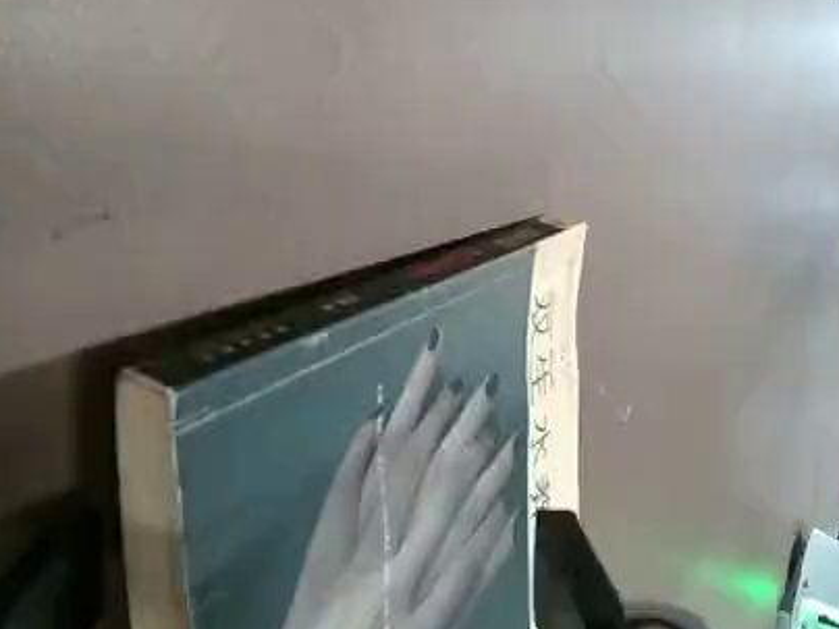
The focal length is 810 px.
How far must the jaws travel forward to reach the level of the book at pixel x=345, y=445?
2.1 centimeters.
